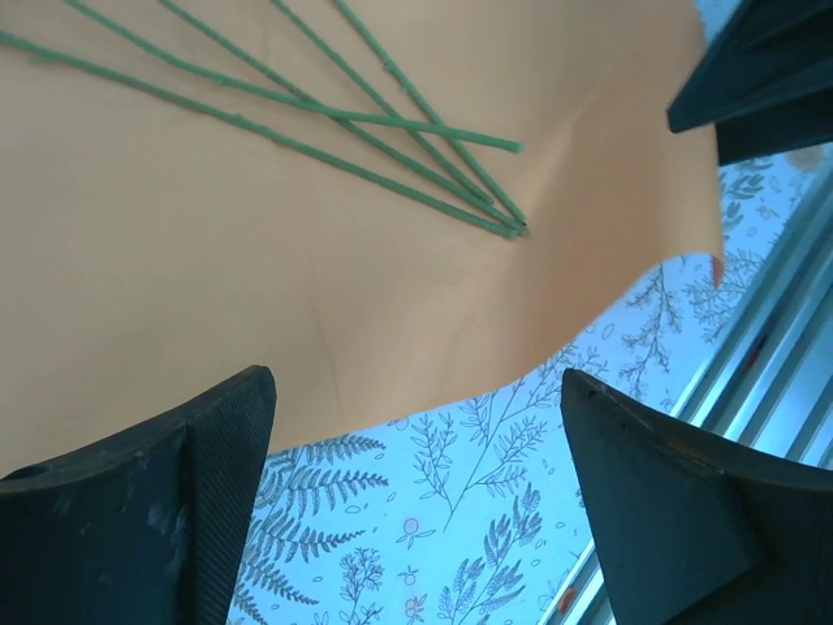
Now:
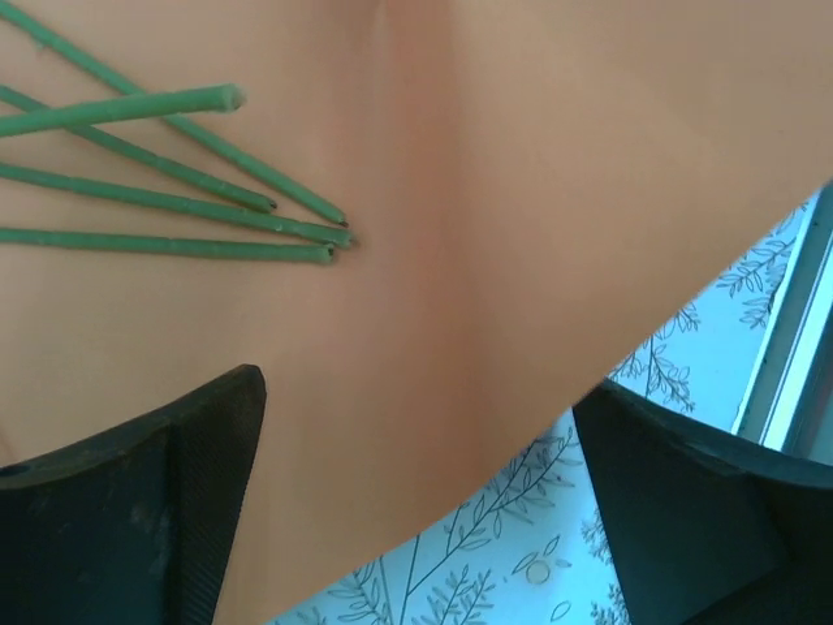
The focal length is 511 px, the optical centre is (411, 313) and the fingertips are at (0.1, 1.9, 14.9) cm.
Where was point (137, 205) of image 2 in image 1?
[424, 176]
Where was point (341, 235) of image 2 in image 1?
[523, 228]
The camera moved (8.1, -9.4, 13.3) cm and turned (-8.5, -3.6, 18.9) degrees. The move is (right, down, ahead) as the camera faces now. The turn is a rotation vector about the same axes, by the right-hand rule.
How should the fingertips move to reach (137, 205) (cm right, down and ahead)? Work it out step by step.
In image 1: (424, 176)
Lens distortion: small
Without the rotation = (424, 176) rotated by (8.5, 3.6, -18.9) degrees = (397, 90)
Disparity in x = 397 − 137 = 260 px
Pixels from centre = 397 − 411 = -14 px
Depth = (focal length × move right − pixels from centre × move ahead) ÷ disparity = (511 × 8.1 − (-14) × 13.3) ÷ 260 = (4139.1 − (-186.2)) ÷ 260 = 4325.3 ÷ 260 = 16.6 cm
Right of the camera ≈ -9.0 cm
Down from the camera ≈ -3.6 cm
From the fingertips = (right, down, depth) − fingertips = (-9.0, -3.6, 16.6) − (0.1, 1.9, 14.9) = (-9.1, -5.5, 1.7) cm
Between the fingers? no
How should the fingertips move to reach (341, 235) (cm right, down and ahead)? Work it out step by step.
In image 1: (523, 228)
Lens distortion: small
Without the rotation = (523, 228) rotated by (8.5, 3.6, -18.9) degrees = (514, 107)
Disparity in x = 514 − 341 = 173 px
Pixels from centre = 514 − 411 = 103 px
Depth = (focal length × move right − pixels from centre × move ahead) ÷ disparity = (511 × 8.1 − 103 × 13.3) ÷ 173 = (4139.1 − 1369.9) ÷ 173 = 2769.2 ÷ 173 = 16.0 cm
Right of the camera = (x − centre x) × depth ÷ focal length = (341 − 411) × 16.0 ÷ 511 = -2.2 cm
Down from the camera = (y − centre y) × depth ÷ focal length = (235 − 313) × 16.0 ÷ 511 = -2.4 cm
From the fingertips = (right, down, depth) − fingertips = (-2.2, -2.4, 16.0) − (0.1, 1.9, 14.9) = (-2.3, -4.3, 1.1) cm
Between the fingers? no
